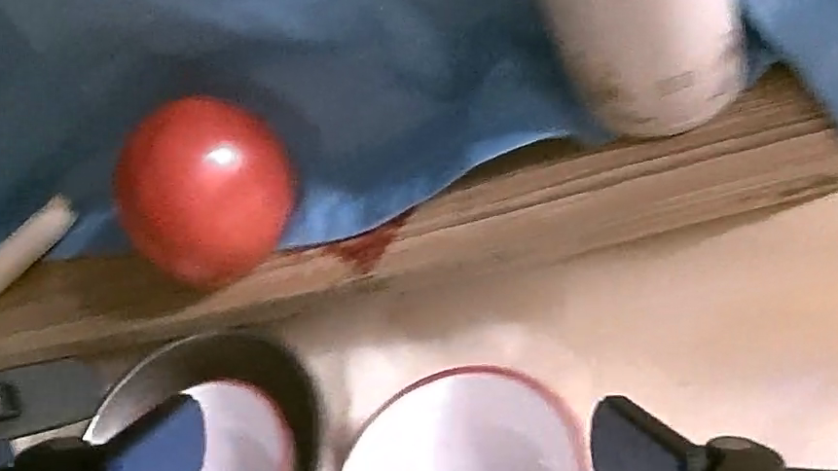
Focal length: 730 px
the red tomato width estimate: 7 centimetres.
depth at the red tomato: 25 centimetres.
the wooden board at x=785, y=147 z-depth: 22 centimetres.
